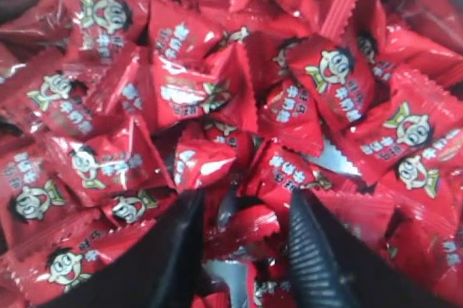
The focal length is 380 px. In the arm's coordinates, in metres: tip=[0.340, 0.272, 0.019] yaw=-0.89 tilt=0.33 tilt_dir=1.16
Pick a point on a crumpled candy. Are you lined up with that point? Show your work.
Crumpled candy: pixel (247, 217)
Spot straight below the gripper: (250, 207)
Offset right in the picture: about 0.000 m
Offset up in the picture: about -0.004 m
Picture right, in the arm's axes = (cos(yaw), sin(yaw)) = (cos(-0.89), sin(-0.89)) = (0.629, -0.777)
Picture up, in the arm's axes = (-sin(yaw), cos(yaw)) = (0.777, 0.629)
Move = offset right * picture right + offset up * picture up = 0.000 * (0.629, -0.777) + (-0.004) * (0.777, 0.629) = (-0.003, -0.003) m
Goal = tip + move = (0.340, 0.272) + (-0.003, -0.003) = (0.337, 0.269) m
Distance to move = sqrt((-0.003)^2 + (-0.003)^2) = 0.004 m
Lined up (within 0.02 m)? 0.004 < 0.02, so yes
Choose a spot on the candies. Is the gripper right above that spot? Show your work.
Candies: pixel (203, 92)
Spot straight below the gripper: (250, 207)
Offset right in the picture: about -0.015 m
Offset up in the picture: about 0.038 m
Picture right, in the arm's axes = (cos(yaw), sin(yaw)) = (cos(-0.89), sin(-0.89)) = (0.629, -0.777)
Picture up, in the arm's axes = (-sin(yaw), cos(yaw)) = (0.777, 0.629)
Move = offset right * picture right + offset up * picture up = -0.015 * (0.629, -0.777) + 0.038 * (0.777, 0.629) = (0.020, 0.036) m
Goal = tip + move = (0.340, 0.272) + (0.020, 0.036) = (0.360, 0.308) m
Distance to move = sqrt(0.020^2 + 0.036^2) = 0.041 m
Lined up (within 0.02 m)? 0.041 >= 0.02, so no
